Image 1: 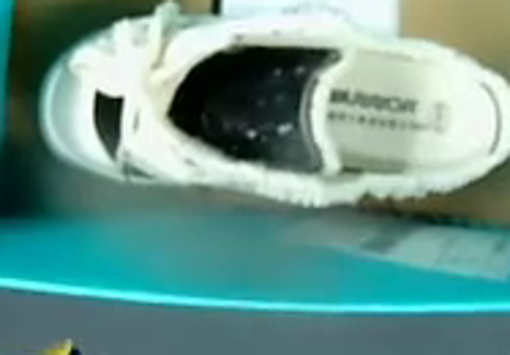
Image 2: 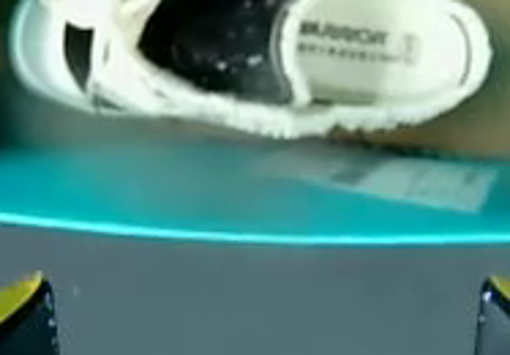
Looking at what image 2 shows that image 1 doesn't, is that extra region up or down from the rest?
Down.

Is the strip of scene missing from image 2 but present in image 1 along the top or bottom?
Top.

